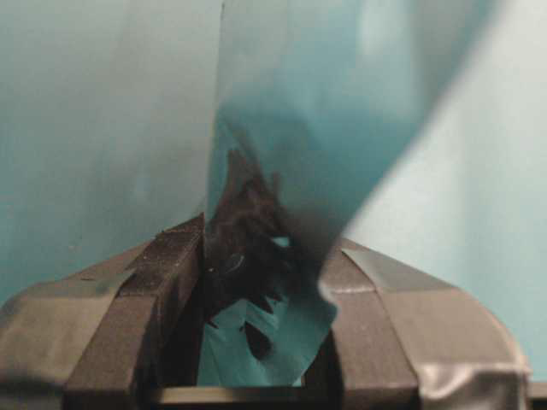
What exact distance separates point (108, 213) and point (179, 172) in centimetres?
2.4

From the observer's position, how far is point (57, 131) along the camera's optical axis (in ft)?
0.527

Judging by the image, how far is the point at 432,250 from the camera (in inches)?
6.45

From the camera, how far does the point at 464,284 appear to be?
16.1cm

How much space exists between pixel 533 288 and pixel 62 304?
0.141 meters

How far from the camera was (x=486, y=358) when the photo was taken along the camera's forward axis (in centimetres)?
6.8

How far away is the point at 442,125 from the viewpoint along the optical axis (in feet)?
0.616

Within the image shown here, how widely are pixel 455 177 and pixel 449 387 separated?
0.124 m

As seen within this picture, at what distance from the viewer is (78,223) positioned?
14.8 centimetres

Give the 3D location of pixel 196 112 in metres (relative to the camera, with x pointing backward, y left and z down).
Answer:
(-0.171, 0.021, -0.028)

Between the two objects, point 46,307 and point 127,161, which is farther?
point 127,161

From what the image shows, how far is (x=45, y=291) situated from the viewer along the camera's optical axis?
0.082 meters

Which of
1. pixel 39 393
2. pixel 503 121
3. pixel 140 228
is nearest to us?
pixel 39 393

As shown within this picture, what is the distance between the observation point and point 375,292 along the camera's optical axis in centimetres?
8.3

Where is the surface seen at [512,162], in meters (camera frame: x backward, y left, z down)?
(-0.186, -0.085, -0.013)

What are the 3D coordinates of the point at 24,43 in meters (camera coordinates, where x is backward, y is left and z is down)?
(-0.174, 0.077, -0.051)

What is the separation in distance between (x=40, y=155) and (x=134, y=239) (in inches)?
1.50

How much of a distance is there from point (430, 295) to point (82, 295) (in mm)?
52

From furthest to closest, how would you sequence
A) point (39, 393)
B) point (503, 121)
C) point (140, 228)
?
point (503, 121) > point (140, 228) > point (39, 393)

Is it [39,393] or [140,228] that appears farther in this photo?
[140,228]

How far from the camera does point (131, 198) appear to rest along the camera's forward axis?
0.154 metres

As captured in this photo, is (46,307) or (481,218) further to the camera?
(481,218)
